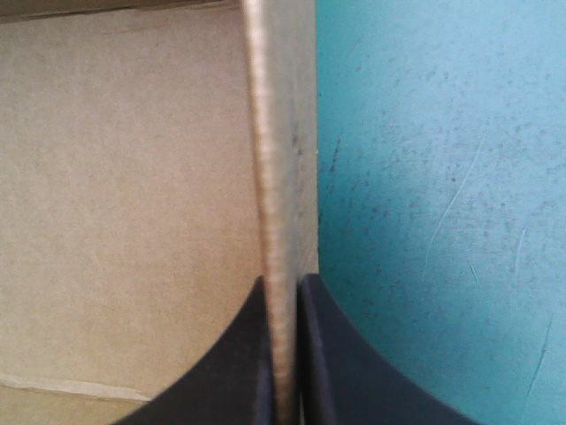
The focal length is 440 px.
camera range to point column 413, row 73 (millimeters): 303
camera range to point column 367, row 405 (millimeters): 64
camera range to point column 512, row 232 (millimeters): 260
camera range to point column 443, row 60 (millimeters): 297
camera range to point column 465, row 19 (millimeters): 298
